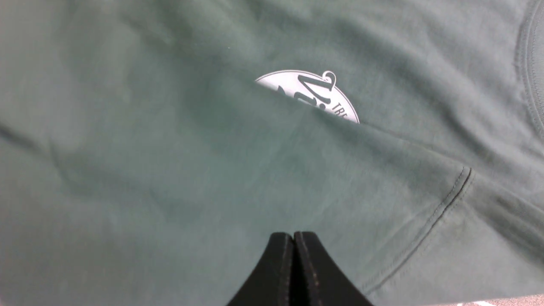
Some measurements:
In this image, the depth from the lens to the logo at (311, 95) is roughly 22.8 centimeters.
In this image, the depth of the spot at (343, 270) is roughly 21.3 centimeters.
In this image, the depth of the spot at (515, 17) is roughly 23.7 centimeters.
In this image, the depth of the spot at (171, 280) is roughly 21.4 centimeters.
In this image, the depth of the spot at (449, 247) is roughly 21.6 centimeters.
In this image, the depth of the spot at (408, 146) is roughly 22.4 centimeters.
